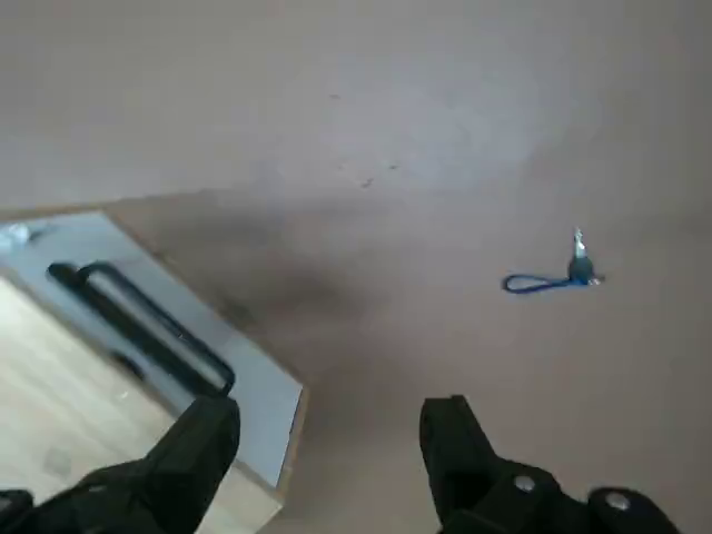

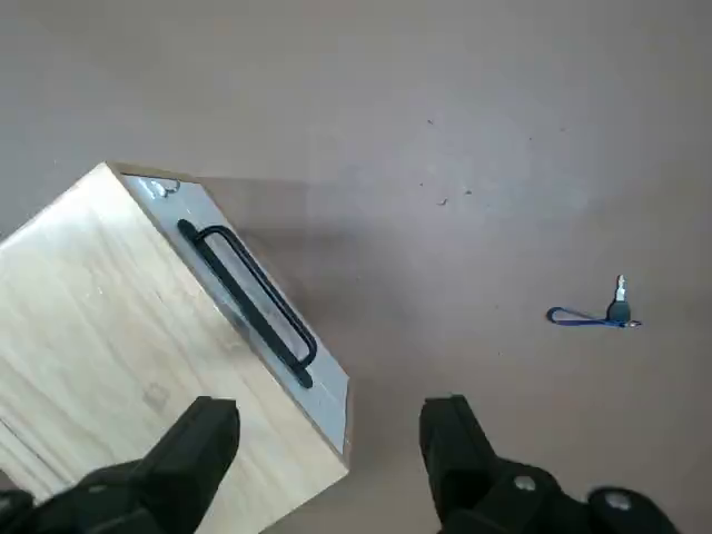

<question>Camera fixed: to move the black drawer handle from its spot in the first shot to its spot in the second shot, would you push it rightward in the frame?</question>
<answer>Yes</answer>
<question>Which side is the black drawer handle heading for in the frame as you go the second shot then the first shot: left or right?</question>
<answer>Left</answer>
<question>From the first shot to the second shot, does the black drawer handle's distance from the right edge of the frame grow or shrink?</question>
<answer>Shrink</answer>
